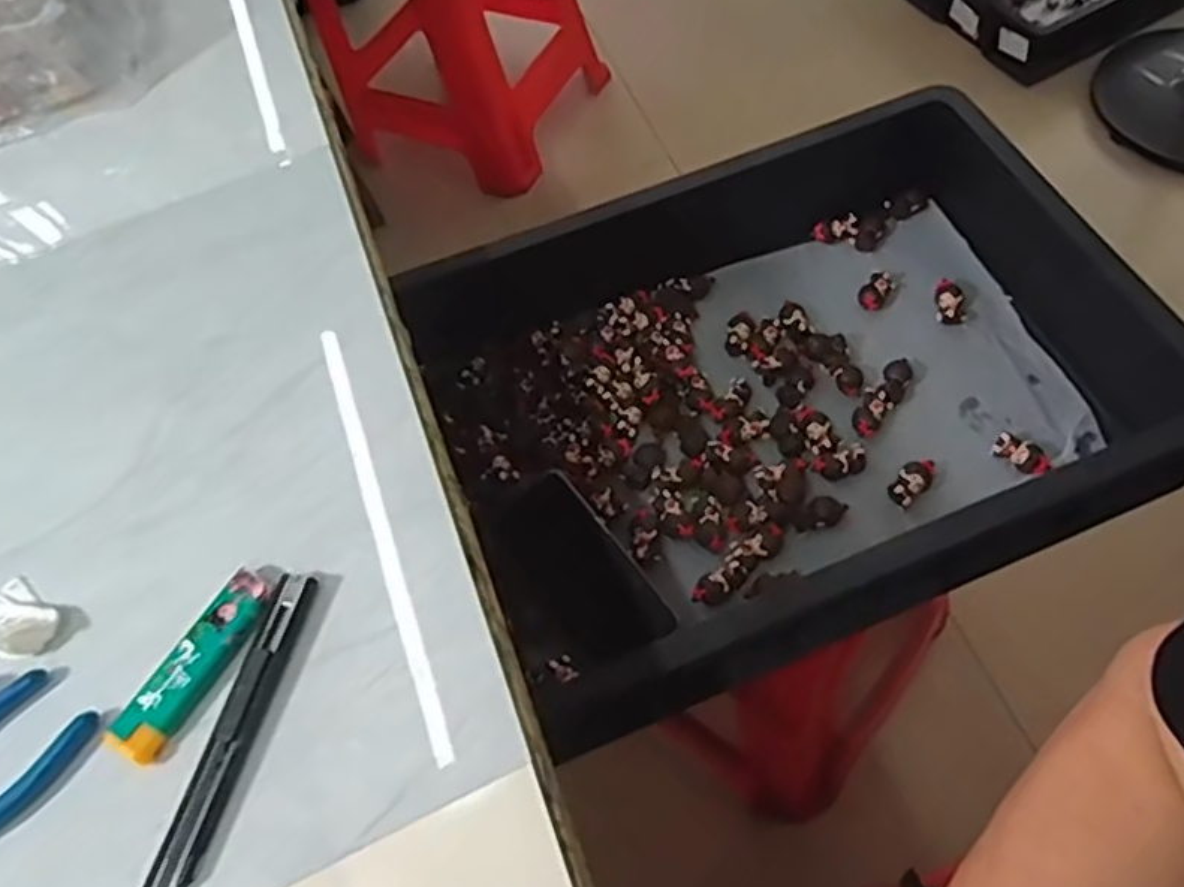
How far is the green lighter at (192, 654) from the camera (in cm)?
35.1
